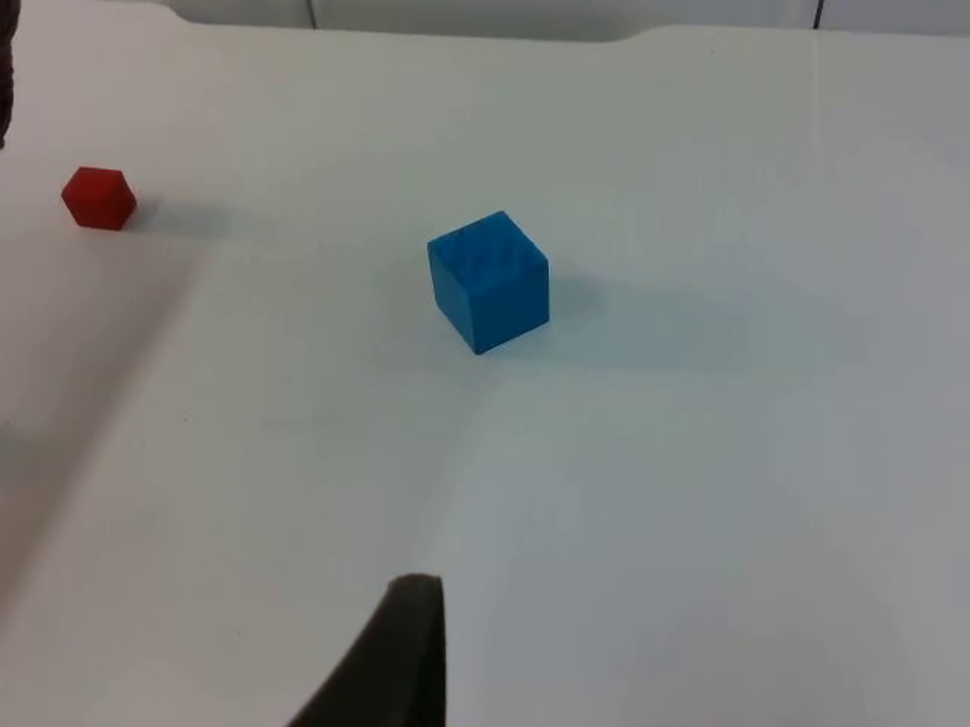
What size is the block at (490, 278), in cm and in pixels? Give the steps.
True size ≈ 6.5 cm
Opposite edges: (466, 226), (516, 335)
Apparent size = √((516 − 466)² + (335 − 226)²) = 120 px
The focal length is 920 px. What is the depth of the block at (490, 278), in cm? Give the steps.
Distance = focal length × true size / apparent size = 920 × 6.5 / 120 = 49.8 cm
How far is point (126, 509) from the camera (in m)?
0.459
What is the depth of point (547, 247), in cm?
56.0
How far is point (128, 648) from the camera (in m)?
0.413
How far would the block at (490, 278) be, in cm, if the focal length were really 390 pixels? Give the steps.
Distance = focal length × true size / apparent size = 390 × 6.5 / 120 = 21.1 cm
